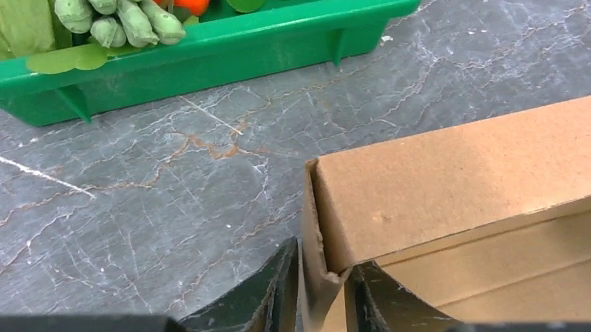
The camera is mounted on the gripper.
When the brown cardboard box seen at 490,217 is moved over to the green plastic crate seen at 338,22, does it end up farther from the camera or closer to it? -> Farther.
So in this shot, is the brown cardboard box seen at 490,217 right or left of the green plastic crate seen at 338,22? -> Right.
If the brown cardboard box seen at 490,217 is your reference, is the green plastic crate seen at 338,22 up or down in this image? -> Up.
